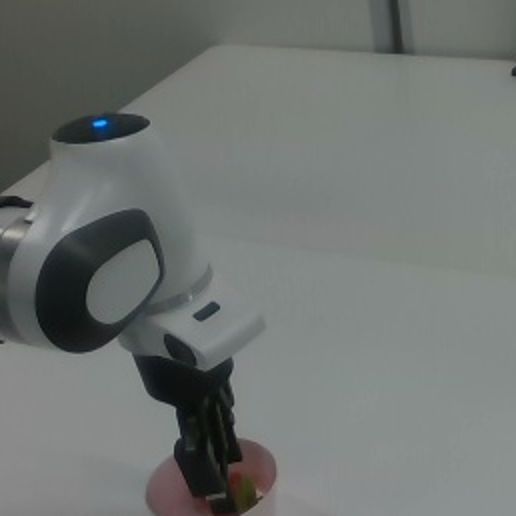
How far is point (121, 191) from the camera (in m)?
0.845
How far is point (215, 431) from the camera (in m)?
0.994
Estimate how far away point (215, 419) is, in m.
0.993
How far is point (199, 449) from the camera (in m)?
0.953
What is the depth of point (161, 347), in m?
0.912
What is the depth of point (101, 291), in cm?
81.8
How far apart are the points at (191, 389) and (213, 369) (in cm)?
2.3
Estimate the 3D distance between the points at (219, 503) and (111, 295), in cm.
25.9
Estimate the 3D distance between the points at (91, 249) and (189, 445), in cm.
20.9
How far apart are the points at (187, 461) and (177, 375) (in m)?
0.069
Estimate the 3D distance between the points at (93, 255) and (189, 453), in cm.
21.0
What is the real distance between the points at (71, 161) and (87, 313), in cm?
10.9
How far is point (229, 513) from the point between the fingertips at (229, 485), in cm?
4.5
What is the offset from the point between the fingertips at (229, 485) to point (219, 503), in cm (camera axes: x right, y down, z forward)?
-0.3, 0.8, -4.8
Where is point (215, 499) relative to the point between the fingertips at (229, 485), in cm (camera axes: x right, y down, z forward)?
-0.6, 0.5, -5.1
